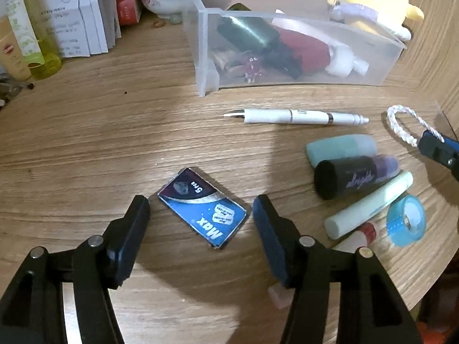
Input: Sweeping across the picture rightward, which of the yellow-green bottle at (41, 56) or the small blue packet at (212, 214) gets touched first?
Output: the yellow-green bottle
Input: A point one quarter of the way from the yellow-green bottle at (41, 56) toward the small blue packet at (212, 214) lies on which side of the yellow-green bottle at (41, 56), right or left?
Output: right
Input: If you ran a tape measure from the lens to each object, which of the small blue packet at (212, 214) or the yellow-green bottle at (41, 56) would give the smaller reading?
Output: the small blue packet
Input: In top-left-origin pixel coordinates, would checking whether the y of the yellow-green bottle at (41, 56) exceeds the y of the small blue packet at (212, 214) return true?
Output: no
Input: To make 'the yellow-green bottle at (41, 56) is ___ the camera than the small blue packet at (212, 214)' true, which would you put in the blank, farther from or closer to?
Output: farther from
